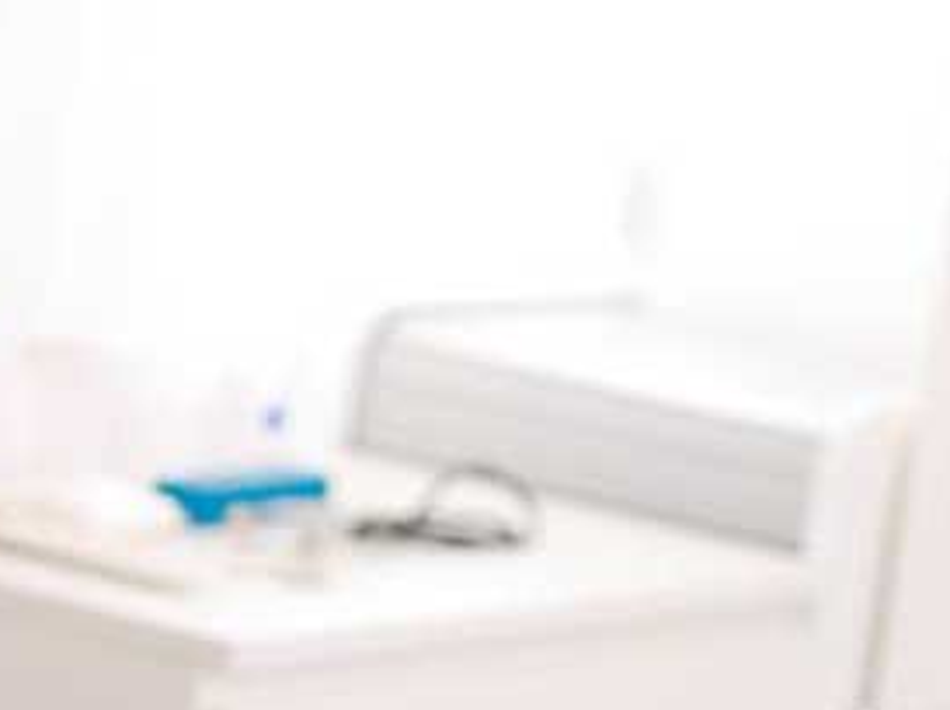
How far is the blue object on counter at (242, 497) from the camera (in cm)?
339.5
